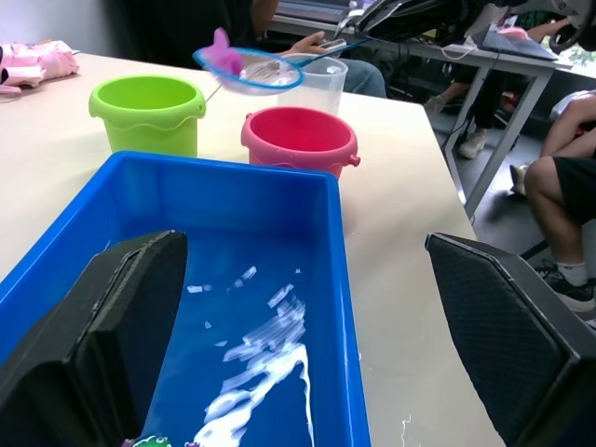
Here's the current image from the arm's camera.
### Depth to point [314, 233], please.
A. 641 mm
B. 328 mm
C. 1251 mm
B. 328 mm

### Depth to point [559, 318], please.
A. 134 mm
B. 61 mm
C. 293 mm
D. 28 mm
B. 61 mm

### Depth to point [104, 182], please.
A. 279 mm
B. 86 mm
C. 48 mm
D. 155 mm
A. 279 mm

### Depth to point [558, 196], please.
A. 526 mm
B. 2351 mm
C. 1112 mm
C. 1112 mm

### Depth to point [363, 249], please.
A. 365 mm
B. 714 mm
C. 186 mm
A. 365 mm

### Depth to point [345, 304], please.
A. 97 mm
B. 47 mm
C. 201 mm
C. 201 mm

